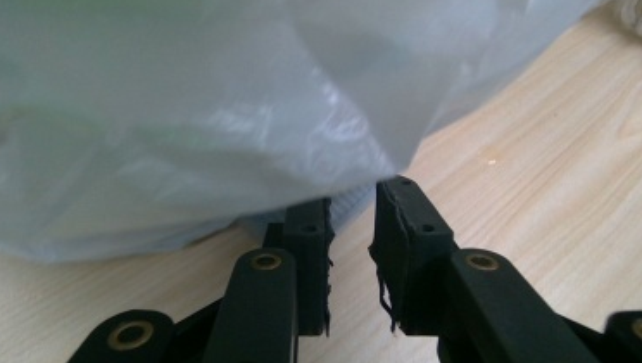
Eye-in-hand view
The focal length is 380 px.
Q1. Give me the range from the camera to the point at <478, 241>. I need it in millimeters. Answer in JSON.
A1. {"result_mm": 167}

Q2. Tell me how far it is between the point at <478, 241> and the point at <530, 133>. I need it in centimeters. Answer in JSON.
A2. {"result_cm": 8.6}

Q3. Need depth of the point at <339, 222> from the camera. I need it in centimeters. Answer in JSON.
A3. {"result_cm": 15.4}

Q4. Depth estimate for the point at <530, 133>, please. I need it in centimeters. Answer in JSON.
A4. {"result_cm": 21.3}

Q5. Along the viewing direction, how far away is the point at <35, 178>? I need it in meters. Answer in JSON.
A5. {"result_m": 0.116}

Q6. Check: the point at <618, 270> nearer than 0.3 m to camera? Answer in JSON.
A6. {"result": true}

